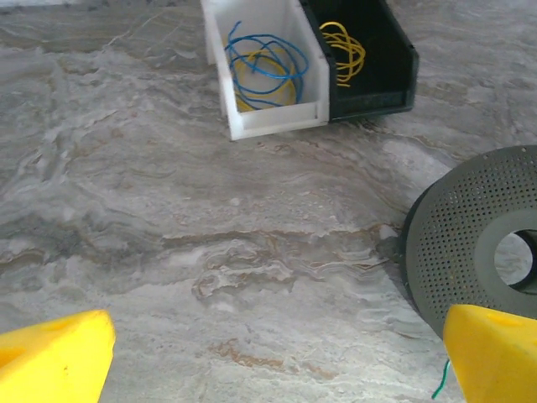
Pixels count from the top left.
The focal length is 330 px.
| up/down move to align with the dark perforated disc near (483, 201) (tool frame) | Down 4.7 centimeters |
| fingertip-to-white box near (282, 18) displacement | Right 0.7 centimeters, then up 10.4 centimeters, then forward 43.1 centimeters |
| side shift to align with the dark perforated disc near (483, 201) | Right 17.5 centimeters |
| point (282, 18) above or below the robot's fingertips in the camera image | Above |
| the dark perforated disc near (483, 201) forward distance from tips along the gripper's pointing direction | 18.2 centimeters |
